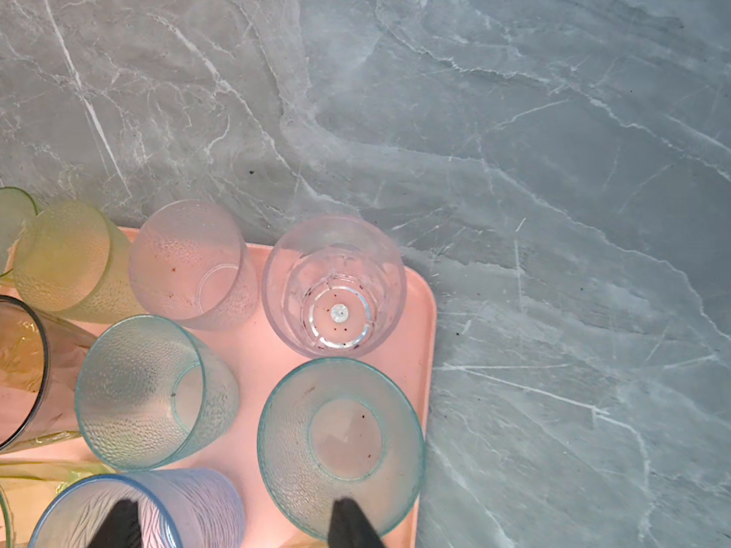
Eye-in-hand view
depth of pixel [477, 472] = 33.4 centimeters
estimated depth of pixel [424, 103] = 41.0 centimeters
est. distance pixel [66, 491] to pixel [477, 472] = 25.6 centimeters
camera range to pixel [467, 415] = 34.3 centimeters
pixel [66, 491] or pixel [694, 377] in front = pixel [66, 491]
